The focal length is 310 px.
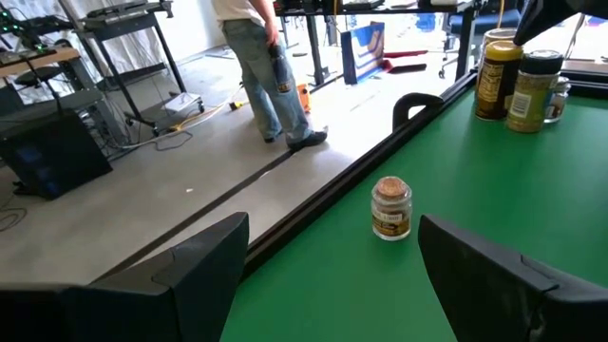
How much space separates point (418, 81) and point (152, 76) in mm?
2974

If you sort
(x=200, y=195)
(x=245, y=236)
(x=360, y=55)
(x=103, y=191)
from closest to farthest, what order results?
(x=245, y=236) → (x=200, y=195) → (x=103, y=191) → (x=360, y=55)

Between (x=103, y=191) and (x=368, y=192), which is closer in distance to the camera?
(x=368, y=192)

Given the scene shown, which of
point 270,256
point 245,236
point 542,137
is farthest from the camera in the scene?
point 542,137

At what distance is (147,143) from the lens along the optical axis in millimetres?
2521

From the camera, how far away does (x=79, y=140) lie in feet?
6.81

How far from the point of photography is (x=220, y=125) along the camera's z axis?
2579 millimetres

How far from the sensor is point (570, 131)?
42.3cm

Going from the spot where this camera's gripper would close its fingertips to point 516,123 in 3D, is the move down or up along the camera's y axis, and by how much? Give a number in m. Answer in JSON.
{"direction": "up", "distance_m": 0.092}

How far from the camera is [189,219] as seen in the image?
1.67 meters

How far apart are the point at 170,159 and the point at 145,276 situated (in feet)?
7.88

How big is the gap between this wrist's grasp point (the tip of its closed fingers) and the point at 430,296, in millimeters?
206

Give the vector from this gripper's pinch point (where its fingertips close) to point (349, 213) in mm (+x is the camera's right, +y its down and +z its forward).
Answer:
(40, 28, 257)

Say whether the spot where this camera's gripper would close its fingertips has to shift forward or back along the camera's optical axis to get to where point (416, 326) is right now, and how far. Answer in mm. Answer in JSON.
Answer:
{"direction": "forward", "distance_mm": 140}

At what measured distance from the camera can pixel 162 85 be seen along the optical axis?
3401mm

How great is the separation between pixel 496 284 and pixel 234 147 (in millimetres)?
2254

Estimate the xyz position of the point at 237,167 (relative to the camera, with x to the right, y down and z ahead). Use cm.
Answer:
(-45.1, -4.1, 201.6)

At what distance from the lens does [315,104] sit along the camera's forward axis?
2.65 m

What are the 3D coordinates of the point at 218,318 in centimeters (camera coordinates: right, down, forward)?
(-2.3, 3.8, 8.1)

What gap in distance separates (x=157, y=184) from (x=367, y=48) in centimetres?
221.3

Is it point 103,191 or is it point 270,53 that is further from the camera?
point 103,191

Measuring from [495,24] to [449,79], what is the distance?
0.61 meters

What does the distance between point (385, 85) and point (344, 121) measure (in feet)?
2.29

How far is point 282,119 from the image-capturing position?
1.92 m

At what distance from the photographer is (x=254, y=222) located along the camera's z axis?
5.153ft

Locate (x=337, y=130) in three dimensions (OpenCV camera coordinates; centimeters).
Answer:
(22.1, -31.2, 222.0)

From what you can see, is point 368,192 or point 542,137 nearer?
point 368,192
